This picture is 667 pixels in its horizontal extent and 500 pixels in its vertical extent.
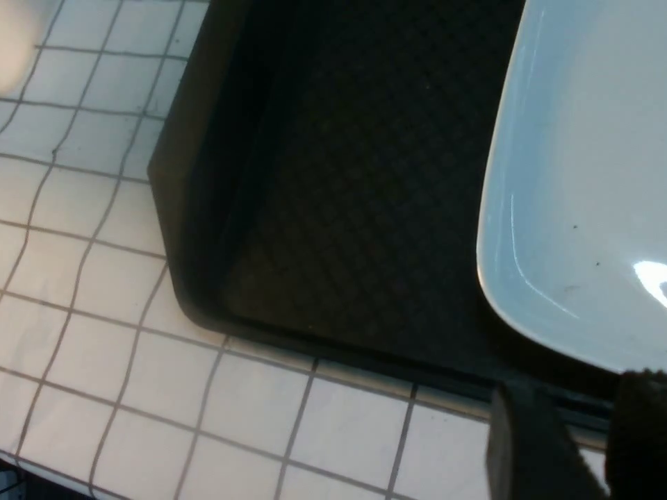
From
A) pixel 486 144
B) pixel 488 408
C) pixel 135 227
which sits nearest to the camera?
pixel 488 408

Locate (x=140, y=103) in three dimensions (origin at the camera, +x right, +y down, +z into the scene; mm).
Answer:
(-114, -87, 378)

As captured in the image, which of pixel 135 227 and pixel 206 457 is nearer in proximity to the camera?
pixel 206 457

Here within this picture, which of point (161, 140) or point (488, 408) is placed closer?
point (488, 408)

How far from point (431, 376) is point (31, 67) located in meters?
0.325

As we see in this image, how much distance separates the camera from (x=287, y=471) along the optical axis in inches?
11.20

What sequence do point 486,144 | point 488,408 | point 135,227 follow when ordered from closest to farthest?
point 488,408, point 486,144, point 135,227

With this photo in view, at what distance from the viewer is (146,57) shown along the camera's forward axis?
1.272 ft

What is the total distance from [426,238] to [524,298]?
5.6 centimetres

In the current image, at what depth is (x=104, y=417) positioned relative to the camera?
31.9cm

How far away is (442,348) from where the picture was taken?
28.0cm

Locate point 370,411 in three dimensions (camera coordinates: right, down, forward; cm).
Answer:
(1.7, 7.3, 28.2)

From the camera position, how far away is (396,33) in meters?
0.340

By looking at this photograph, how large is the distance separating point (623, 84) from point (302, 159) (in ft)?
0.519

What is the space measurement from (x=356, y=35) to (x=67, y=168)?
186 mm

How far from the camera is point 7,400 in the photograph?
0.339 metres

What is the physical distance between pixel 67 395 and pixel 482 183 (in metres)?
0.237

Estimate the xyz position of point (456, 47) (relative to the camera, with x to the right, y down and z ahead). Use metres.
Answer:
(0.064, -0.104, 0.327)

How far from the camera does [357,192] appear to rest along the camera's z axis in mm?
318

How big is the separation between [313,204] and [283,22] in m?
0.109

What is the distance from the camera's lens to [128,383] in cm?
32.2

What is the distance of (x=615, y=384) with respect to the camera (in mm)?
254

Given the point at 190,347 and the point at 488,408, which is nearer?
the point at 488,408
